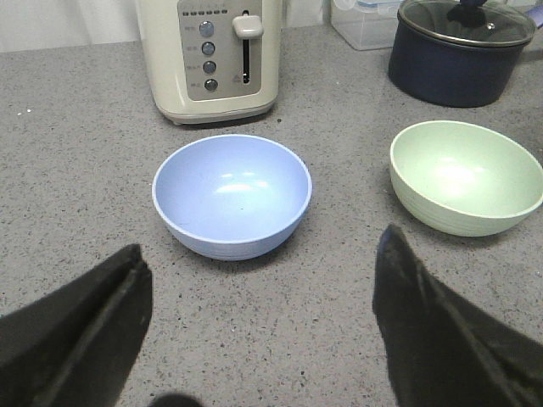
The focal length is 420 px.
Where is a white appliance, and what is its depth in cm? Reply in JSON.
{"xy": [212, 50], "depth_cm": 42.8}
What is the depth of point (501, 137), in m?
0.40
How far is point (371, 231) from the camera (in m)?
0.39
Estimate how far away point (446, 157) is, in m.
0.43
